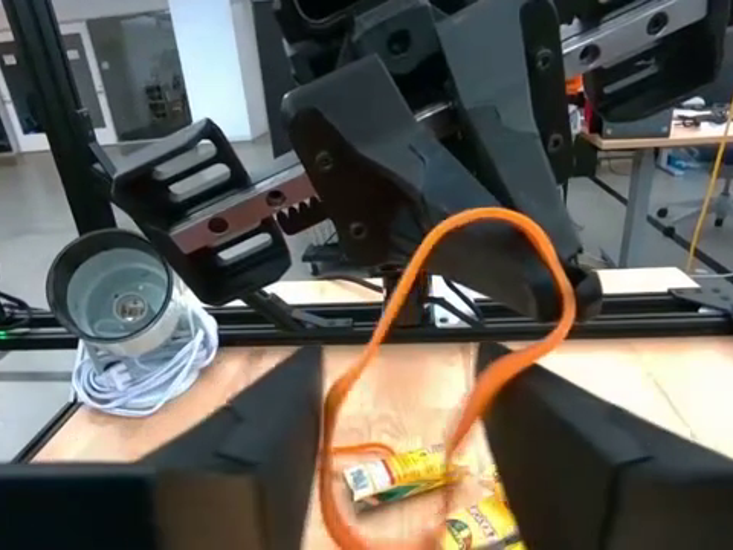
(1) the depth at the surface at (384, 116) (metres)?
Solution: I'd estimate 0.126 metres.
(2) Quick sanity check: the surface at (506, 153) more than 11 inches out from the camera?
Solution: no
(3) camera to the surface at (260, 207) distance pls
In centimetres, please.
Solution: Somewhere near 15.6 centimetres.
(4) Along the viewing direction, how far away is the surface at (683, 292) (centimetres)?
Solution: 61.5 centimetres or so.
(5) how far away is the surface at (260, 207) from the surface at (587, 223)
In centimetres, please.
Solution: Just about 335.8 centimetres.
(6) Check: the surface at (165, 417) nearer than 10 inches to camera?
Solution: no
